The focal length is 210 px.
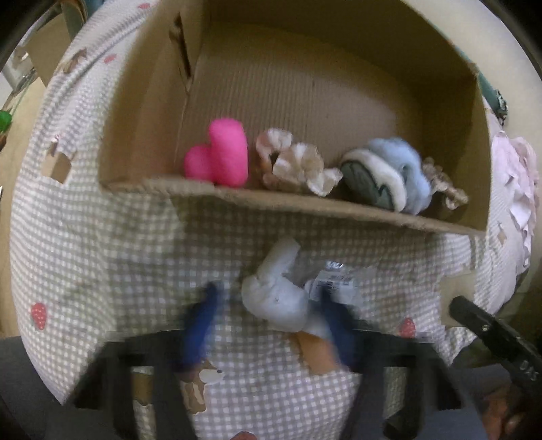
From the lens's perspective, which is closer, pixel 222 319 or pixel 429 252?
pixel 222 319

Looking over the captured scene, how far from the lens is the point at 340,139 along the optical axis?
16.6cm

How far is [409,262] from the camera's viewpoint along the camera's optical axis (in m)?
0.16

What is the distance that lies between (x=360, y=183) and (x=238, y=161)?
9.2 cm

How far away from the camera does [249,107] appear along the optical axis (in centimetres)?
14.6

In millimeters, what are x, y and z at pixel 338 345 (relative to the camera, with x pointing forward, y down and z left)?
(78, 50, -31)

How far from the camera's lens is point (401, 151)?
0.13 metres

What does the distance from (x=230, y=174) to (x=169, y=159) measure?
4.7 cm

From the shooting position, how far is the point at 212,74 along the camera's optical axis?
13.5 cm

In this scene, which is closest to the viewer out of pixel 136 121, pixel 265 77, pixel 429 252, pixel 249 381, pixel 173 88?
pixel 136 121

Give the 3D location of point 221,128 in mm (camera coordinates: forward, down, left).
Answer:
(109, -60, 28)

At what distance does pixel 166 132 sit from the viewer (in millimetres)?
108

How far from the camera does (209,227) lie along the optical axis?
126mm

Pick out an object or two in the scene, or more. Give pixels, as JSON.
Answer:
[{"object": "paper tag", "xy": [334, 285]}]

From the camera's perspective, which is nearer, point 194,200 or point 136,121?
point 136,121

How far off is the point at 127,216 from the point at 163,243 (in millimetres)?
33

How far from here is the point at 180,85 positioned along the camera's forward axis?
111 millimetres
